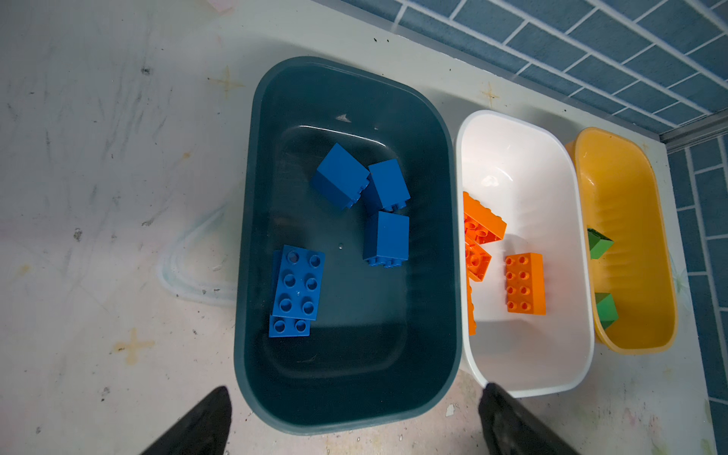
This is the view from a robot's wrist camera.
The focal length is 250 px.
- Could a parallel gripper set to 10 cm close around the small blue lego near (339, 181)? Yes or no?
- Yes.
- Between the white tub near (529, 353) and the yellow tub near (618, 185), what's closest to the camera? Reply in plain English.
- the white tub
- Which is the more faraway one, the small blue lego near (339, 181) or the small orange studded plastic brick near (524, 266)? Reply in plain English.
- The small orange studded plastic brick.
